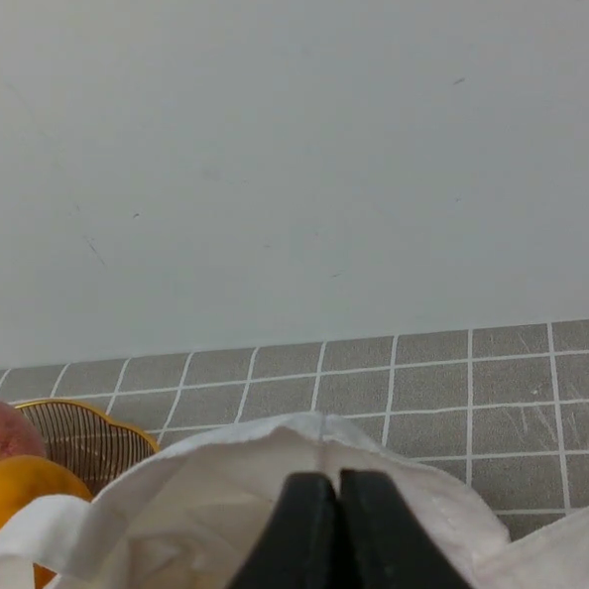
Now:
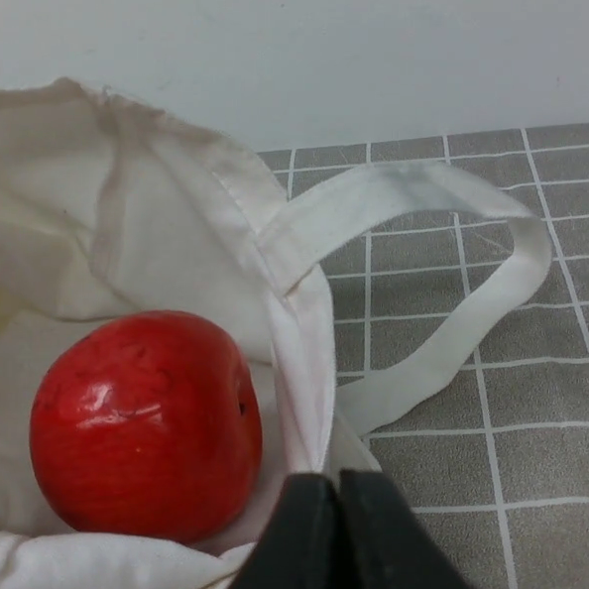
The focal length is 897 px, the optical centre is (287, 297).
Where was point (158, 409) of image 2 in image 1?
out of view
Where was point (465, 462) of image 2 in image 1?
out of view
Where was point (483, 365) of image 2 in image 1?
out of view
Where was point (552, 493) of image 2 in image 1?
out of view
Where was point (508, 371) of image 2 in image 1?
out of view
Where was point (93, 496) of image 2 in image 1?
out of view
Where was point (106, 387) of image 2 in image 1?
out of view
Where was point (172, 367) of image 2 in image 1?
out of view
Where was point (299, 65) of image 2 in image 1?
[476, 254]
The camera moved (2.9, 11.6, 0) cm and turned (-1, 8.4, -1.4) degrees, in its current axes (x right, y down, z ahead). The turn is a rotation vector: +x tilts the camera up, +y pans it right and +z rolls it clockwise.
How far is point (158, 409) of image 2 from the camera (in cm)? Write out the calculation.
Same point in image 1: out of view, so can't triangulate
Depth ≈ 28.5 cm
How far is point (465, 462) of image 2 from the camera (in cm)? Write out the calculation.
Same point in image 1: out of view, so can't triangulate
Depth ≈ 35.6 cm
